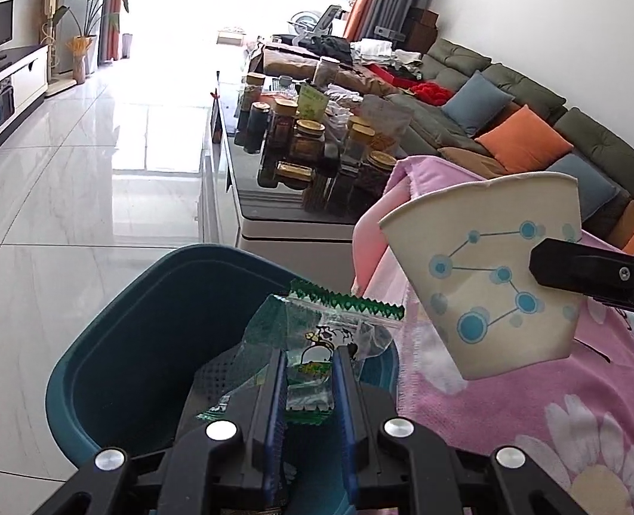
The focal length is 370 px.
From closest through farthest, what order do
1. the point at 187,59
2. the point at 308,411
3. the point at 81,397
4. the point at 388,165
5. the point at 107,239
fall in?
the point at 308,411 < the point at 81,397 < the point at 388,165 < the point at 107,239 < the point at 187,59

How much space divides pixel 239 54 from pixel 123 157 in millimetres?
2577

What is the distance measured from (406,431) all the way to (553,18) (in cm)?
285.4

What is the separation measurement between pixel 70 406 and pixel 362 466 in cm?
18.7

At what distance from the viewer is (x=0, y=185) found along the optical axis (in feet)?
3.734

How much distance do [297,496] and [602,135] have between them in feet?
6.847

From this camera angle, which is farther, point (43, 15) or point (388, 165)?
point (43, 15)

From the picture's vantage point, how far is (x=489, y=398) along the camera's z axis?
171 millimetres

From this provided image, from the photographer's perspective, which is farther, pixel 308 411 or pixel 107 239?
pixel 107 239

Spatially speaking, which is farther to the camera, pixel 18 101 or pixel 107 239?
pixel 18 101

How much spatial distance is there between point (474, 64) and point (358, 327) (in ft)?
8.983

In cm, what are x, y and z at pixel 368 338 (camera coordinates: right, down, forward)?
(2.0, 3.2, 14.2)

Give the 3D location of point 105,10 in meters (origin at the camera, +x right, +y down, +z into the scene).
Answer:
(-1.747, -2.082, 2.160)

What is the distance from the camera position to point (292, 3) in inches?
149.28

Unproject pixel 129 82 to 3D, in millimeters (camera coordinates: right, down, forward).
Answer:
(-1441, -1368, 2337)

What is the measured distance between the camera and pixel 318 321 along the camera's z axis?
142mm

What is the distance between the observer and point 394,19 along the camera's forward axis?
9.740ft

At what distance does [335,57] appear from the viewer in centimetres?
247.3

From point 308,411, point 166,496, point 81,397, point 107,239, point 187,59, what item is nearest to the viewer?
point 166,496

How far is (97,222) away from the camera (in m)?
1.173

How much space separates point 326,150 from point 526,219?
0.921 metres

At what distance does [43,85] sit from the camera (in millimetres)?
1730

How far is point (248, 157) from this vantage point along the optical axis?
102.3cm
